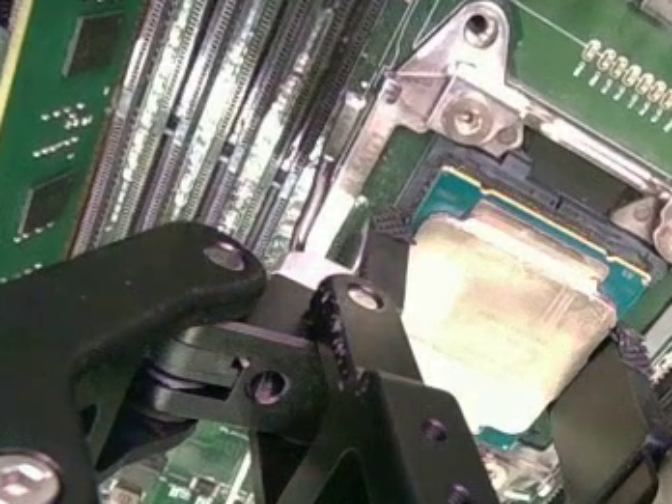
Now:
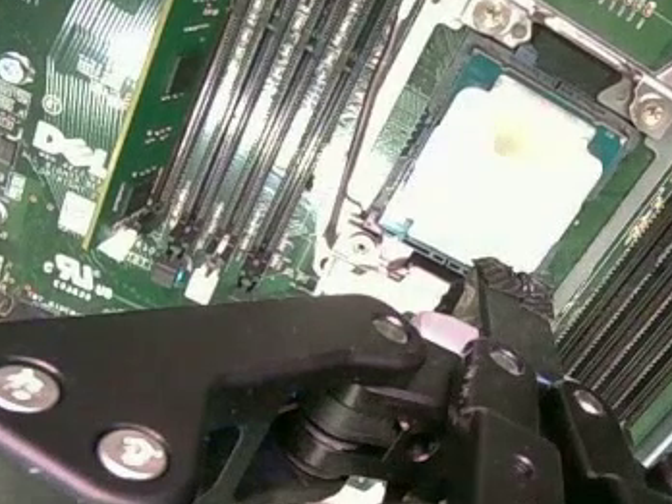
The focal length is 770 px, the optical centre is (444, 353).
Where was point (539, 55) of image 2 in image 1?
[534, 164]
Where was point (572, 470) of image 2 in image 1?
on the gripper
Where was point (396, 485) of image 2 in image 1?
on the gripper
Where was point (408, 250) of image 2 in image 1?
hidden
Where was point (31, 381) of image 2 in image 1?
on the gripper
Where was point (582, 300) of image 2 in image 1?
hidden
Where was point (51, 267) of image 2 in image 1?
out of view
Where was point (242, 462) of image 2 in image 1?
on the gripper
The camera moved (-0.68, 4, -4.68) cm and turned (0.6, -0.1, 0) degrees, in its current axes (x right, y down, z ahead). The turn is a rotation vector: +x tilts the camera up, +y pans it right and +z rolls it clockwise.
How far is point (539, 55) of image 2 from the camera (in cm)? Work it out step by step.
In image 1: (534, 164)
Lens distortion: small
Corrected for the turn = (534, 164) rotated by (-0.6, 0.1, 0) degrees = (535, 172)
Shift in y = 172 − 55 = 117 px
Pixels from centre = 172 − 353 = -181 px
Depth = (focal length × move down − pixels from centre × move ahead) / shift = (770 × 4 − (-181) × (-4.68)) / 117 = (3080 − 847.08) / 117 = 2232.92 / 117 = 19.1 cm
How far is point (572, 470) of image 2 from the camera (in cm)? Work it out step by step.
In image 1: it moves with the camera, so can't triangulate
Estimated depth ≈ 11.0 cm
